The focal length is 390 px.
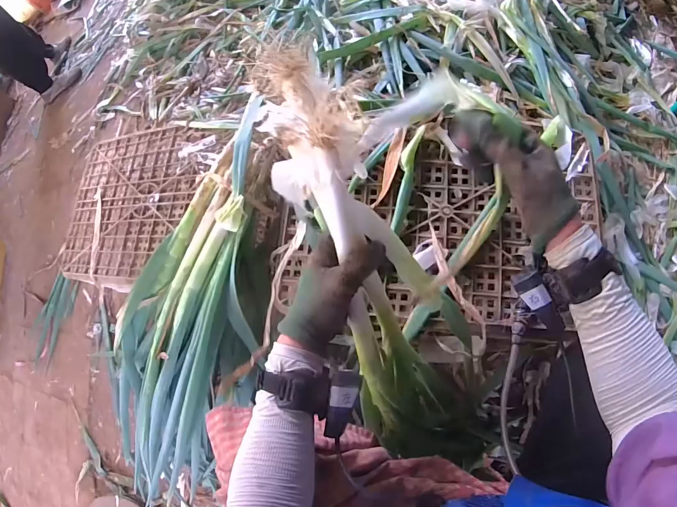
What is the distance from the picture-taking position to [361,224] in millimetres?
410

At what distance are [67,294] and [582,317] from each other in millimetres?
1377

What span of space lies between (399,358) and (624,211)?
2.258 ft

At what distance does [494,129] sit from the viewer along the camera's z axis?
12.39 inches

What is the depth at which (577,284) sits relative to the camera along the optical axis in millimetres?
305

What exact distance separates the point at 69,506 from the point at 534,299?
60.75 inches

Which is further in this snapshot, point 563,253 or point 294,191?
point 294,191

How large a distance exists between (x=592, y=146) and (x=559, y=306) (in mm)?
670

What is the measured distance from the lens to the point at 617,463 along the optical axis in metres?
0.235

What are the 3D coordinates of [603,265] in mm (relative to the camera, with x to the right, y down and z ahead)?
(238, 4, 293)

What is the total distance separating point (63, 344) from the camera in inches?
42.08

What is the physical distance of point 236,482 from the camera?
32.2 cm

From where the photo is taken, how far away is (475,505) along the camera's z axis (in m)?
0.344

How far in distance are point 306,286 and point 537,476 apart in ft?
1.205

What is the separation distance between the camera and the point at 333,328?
1.279 ft

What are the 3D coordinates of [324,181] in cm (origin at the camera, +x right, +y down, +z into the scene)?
(-1.3, -6.5, 34.9)

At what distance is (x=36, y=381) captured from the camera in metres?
1.058

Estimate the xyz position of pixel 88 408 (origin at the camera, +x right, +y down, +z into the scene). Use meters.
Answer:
(-0.811, 0.477, 0.996)

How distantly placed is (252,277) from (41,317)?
3.255 feet
